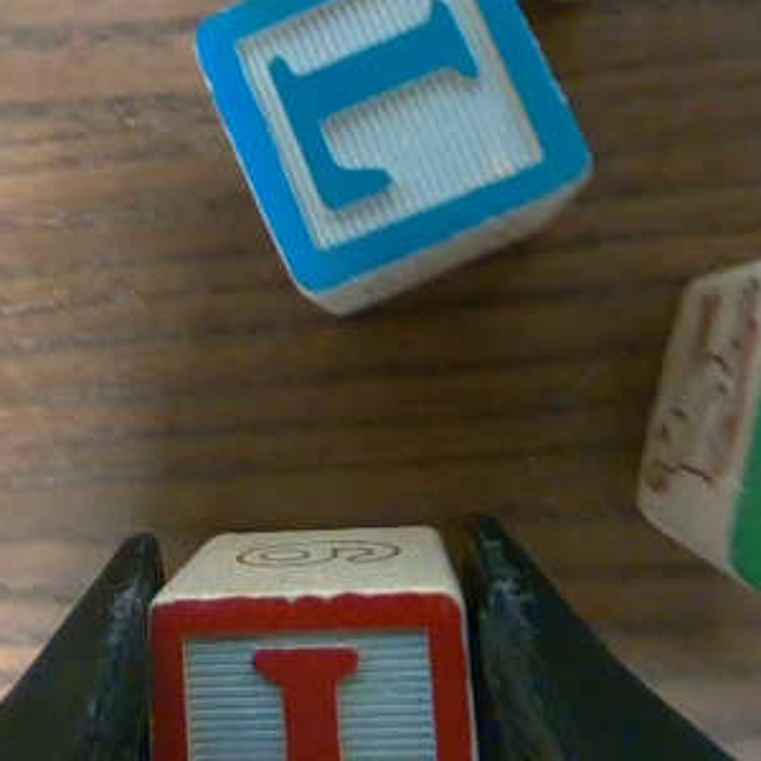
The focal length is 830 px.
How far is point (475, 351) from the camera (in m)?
0.10
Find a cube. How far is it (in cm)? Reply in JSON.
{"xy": [310, 663], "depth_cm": 7.5}
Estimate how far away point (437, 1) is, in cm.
7.8
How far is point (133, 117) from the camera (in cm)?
11.4
